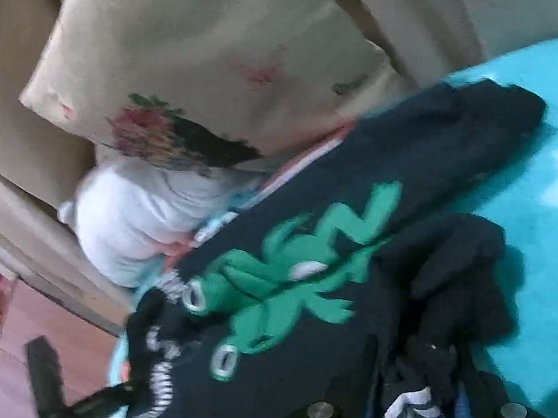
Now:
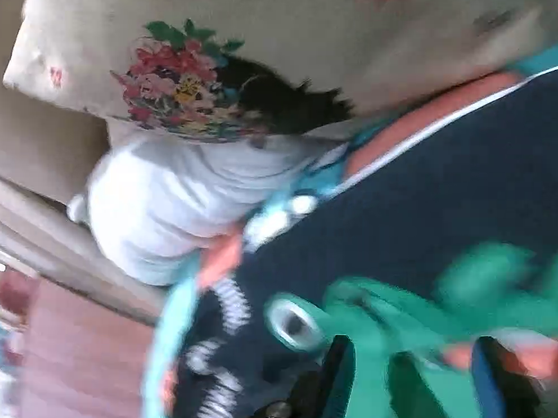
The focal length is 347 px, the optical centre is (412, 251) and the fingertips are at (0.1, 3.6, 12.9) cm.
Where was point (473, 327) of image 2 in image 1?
[281, 270]
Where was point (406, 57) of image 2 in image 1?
[288, 116]
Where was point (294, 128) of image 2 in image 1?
[224, 163]
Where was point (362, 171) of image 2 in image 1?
[263, 191]
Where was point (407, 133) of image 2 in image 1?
[295, 167]
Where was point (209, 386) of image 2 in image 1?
[157, 361]
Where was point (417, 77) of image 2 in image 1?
[299, 129]
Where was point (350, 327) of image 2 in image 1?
[219, 291]
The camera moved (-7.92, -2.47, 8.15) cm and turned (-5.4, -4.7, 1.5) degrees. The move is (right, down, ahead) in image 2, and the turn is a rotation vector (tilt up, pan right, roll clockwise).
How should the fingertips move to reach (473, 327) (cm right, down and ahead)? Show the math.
Match in image 1: (281, 270)
Lens distortion: small
With the camera's turn undone = (281, 270) rotated by (5.4, 4.7, -1.5) degrees = (313, 240)
Parallax in x = 313 - 473 = -160 px
Pixels from centre = 313 - 412 = -99 px
Depth = (focal length * move right - pixels from centre * move ahead) / parallax = (347 * (-7.92) - (-99) * 8.15) / (-160) = (-2748.24 - (-806.85)) / (-160) = -1941.39 / (-160) = 12.1 cm
Right of the camera = (x - centre x) * depth / focal length = (473 - 412) * 12.1 / 347 = 2.1 cm
Down from the camera = (y - centre y) * depth / focal length = (327 - 251) * 12.1 / 347 = 2.7 cm
Offset = (right, down, depth) - fingertips = (2.1, 2.7, 12.1) - (0.1, 3.6, 12.9) = (2.0, -0.9, -0.8) cm
If I closed now, would that point be between the fingertips? maybe
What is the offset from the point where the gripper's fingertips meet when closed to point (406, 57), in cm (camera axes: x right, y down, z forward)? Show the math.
Match in image 1: (288, 116)
Lens distortion: too large to triangulate
Depth by eye: about 16.2 cm
Right of the camera: about -0.3 cm
Down from the camera: about -10.3 cm
Offset = (right, down, depth) - fingertips = (-0.3, -10.3, 16.2) - (0.1, 3.6, 12.9) = (-0.4, -13.9, 3.3) cm
If I closed now, would that point be between the fingertips? no
